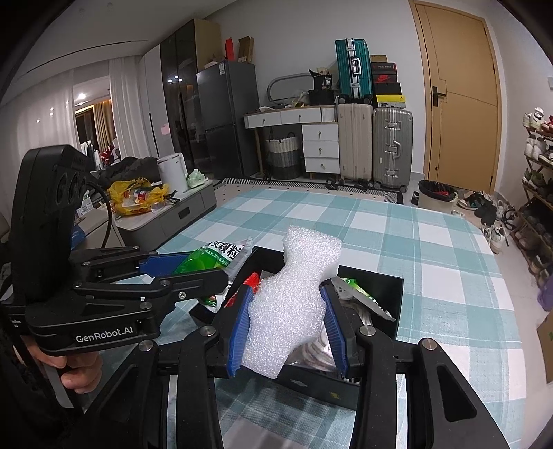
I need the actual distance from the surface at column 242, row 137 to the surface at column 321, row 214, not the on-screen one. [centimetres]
198.4 centimetres
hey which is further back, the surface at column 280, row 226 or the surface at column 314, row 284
the surface at column 280, row 226
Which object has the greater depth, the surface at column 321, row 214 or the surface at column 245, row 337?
the surface at column 321, row 214
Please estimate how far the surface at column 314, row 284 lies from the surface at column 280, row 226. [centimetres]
33.7 centimetres
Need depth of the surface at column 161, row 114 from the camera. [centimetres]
230.5 centimetres
